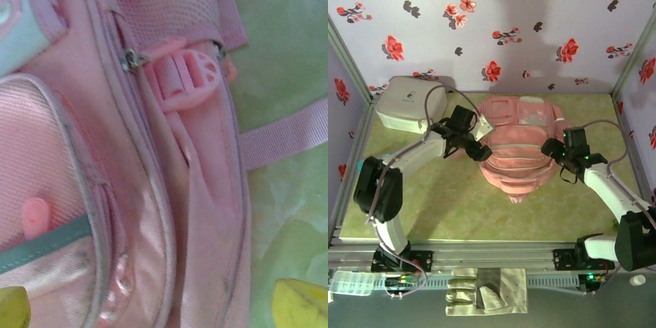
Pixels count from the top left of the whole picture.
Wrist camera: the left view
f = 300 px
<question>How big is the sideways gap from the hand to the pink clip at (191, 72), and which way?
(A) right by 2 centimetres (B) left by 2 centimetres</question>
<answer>(A)</answer>
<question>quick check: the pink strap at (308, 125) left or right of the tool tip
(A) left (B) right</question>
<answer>(B)</answer>
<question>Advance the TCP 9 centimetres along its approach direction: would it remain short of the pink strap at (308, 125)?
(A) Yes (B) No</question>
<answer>(A)</answer>
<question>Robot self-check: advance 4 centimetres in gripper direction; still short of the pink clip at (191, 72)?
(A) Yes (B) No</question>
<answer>(A)</answer>
